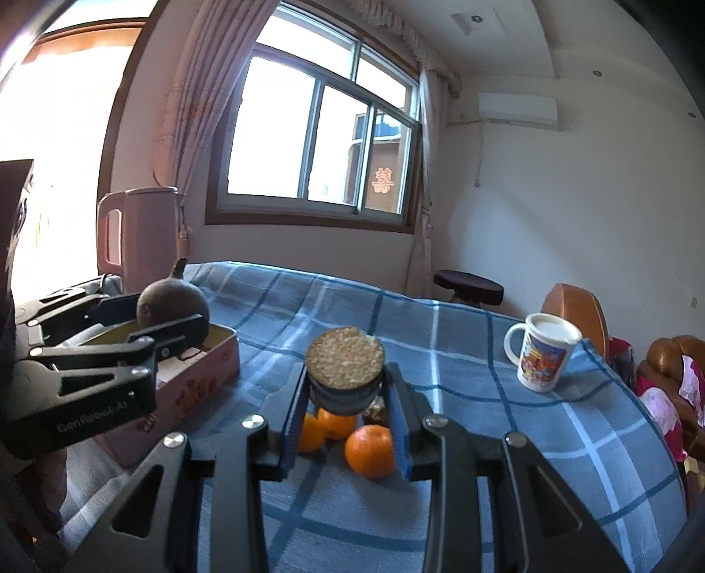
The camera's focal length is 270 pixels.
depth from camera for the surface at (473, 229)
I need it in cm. 233cm
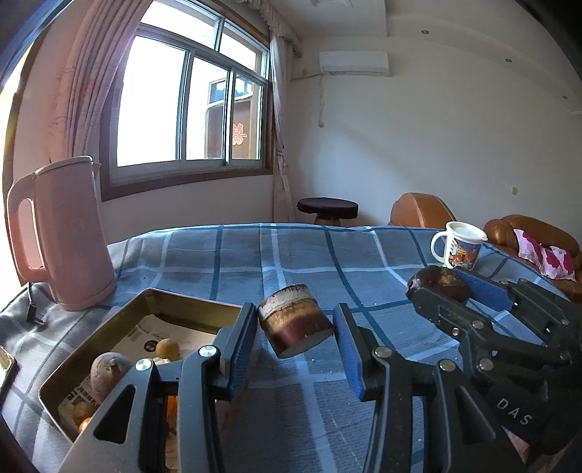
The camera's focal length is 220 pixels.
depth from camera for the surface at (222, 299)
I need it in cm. 30cm
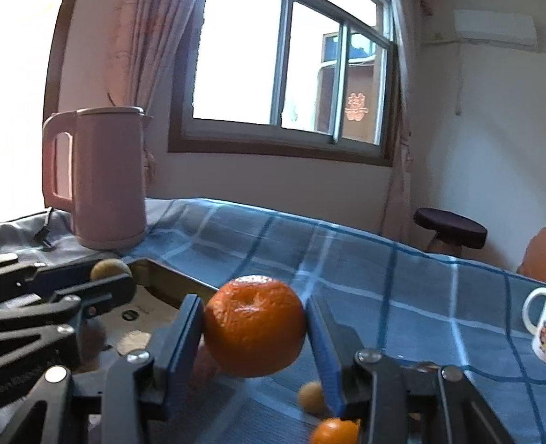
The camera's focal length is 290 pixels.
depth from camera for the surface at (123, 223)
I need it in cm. 42cm
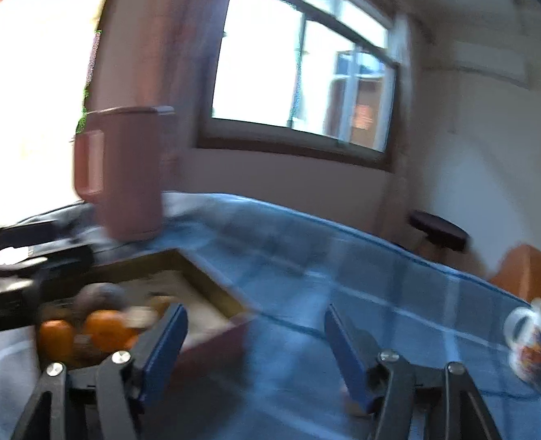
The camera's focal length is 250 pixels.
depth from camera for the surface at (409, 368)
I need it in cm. 6cm
